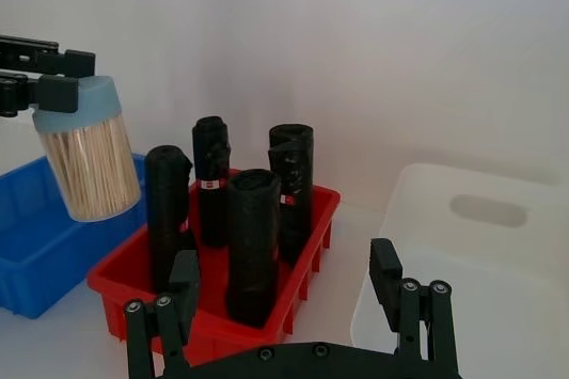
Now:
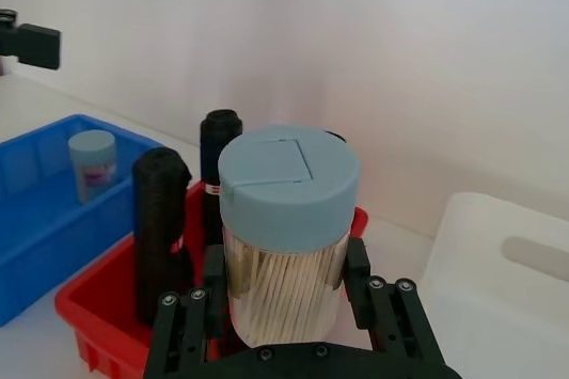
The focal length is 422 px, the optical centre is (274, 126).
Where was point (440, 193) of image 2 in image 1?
[398, 173]
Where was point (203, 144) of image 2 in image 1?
[195, 147]
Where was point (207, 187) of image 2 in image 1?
[202, 183]
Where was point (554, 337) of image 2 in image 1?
[500, 273]
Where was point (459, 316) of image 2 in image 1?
[424, 267]
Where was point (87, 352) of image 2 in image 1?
[117, 322]
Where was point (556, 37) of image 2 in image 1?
[466, 32]
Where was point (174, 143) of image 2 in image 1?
hidden
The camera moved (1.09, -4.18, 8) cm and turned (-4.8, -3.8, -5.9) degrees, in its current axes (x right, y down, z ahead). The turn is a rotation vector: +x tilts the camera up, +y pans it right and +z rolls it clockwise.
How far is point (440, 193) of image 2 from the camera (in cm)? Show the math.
Match in image 1: (398, 173)
Lens distortion: small
Without the rotation = (398, 173) rotated by (4.8, 3.8, 5.9) degrees = (424, 152)
Parallax in y = 152 − 193 = -41 px
Pixels from centre = 152 − 126 = 26 px
Depth = (focal length × move down − pixels from centre × move ahead) ÷ parallax = (422 × (-4.18) − 26 × 8) ÷ (-41) = (-1763.96 − 208) ÷ (-41) = -1971.96 ÷ (-41) = 48.1 cm
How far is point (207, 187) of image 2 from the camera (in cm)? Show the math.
Match in image 1: (202, 183)
Lens distortion: small
Without the rotation = (202, 183) rotated by (4.8, 3.8, 5.9) degrees = (227, 141)
Parallax in y = 141 − 187 = -46 px
Pixels from centre = 141 − 126 = 15 px
Depth = (focal length × move down − pixels from centre × move ahead) ÷ parallax = (422 × (-4.18) − 15 × 8) ÷ (-46) = (-1763.96 − 120) ÷ (-46) = -1883.96 ÷ (-46) = 41.0 cm
